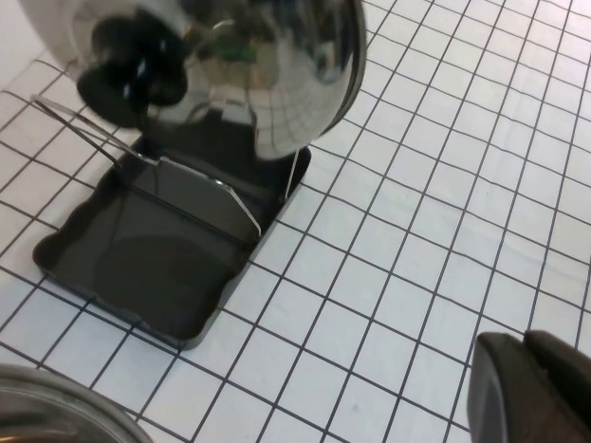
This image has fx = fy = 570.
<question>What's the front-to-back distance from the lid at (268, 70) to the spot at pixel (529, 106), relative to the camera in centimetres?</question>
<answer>33.1 cm.</answer>
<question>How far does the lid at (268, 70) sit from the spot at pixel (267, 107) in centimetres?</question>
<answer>2.6 cm.</answer>
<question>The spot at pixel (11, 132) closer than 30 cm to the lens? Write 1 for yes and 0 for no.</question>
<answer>0</answer>
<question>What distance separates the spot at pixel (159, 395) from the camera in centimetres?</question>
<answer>41.0 cm.</answer>
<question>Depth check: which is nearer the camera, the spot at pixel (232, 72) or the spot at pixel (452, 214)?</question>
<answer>The spot at pixel (232, 72).</answer>
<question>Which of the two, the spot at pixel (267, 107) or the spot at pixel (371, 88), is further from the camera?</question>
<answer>The spot at pixel (371, 88).</answer>
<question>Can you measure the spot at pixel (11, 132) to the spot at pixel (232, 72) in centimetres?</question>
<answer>32.5 cm.</answer>
